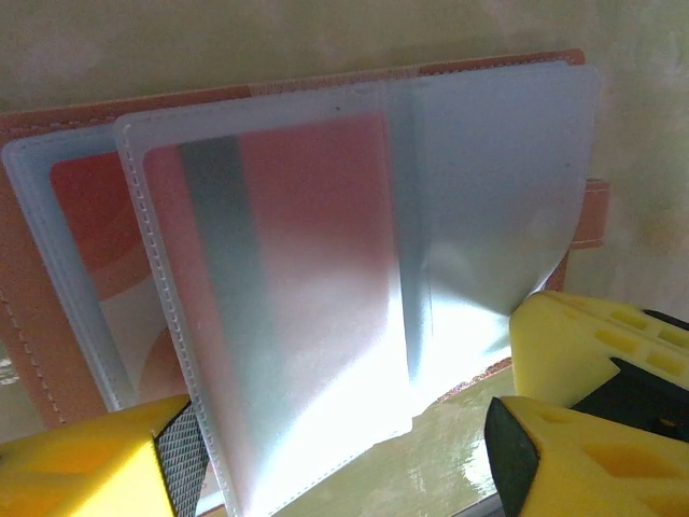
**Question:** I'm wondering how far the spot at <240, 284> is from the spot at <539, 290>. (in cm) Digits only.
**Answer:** 10.2

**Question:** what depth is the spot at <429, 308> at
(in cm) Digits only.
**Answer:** 11.8

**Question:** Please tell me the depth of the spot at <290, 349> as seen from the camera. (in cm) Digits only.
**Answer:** 9.6

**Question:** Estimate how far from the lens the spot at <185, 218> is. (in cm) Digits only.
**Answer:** 7.8

